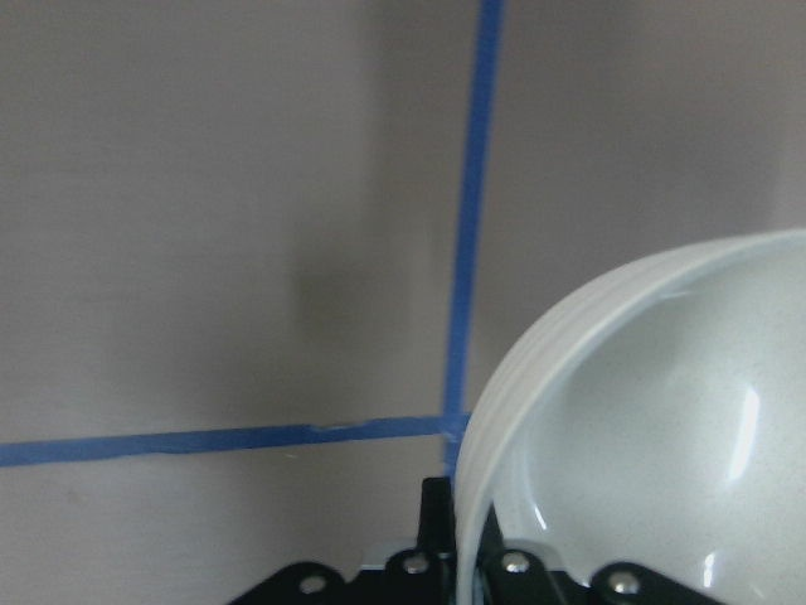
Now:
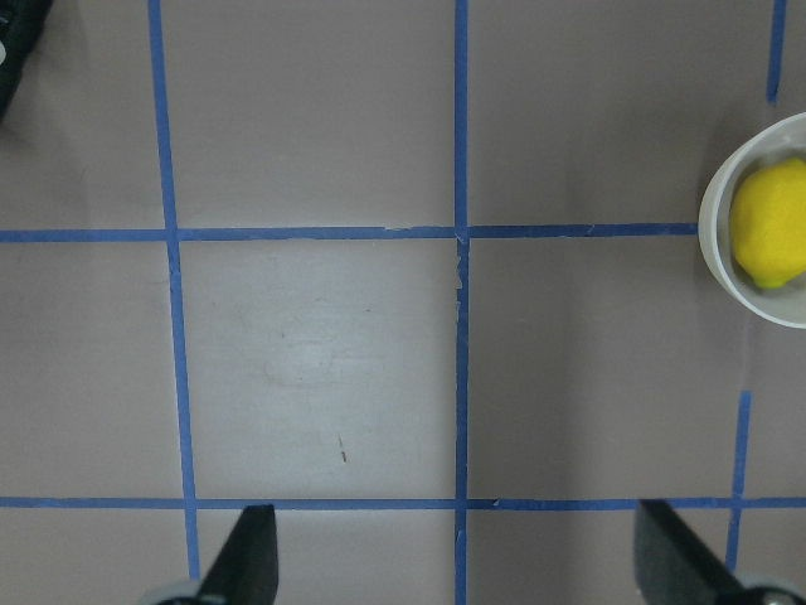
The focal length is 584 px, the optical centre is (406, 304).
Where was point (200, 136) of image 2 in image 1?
out of view
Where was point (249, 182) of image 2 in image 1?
[74, 357]
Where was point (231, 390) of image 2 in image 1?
out of view
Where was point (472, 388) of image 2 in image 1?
out of view
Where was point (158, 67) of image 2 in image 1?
out of view
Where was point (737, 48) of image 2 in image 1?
out of view
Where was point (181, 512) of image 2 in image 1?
out of view
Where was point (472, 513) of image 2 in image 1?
out of view
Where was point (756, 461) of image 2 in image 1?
out of view
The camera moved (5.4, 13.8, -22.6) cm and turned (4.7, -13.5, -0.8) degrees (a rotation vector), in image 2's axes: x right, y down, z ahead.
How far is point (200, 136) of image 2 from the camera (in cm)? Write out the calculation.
Match in image 1: out of view, so can't triangulate
Depth ≈ 46.9 cm
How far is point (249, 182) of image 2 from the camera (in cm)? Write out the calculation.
Match in image 1: (74, 357)
Lens distortion: small
Without the rotation = (74, 357) rotated by (-4.7, 13.5, 0.8) degrees = (234, 395)
Parallax in y = 395 - 182 = 213 px
Pixels from centre = 395 - 304 = 91 px
Depth = (focal length · move down - pixels from centre · move ahead) / parallax = (584 · 13.8 - 91 · (-22.6)) / 213 = (8059.2 - (-2056.6)) / 213 = 10115.8 / 213 = 47.5 cm
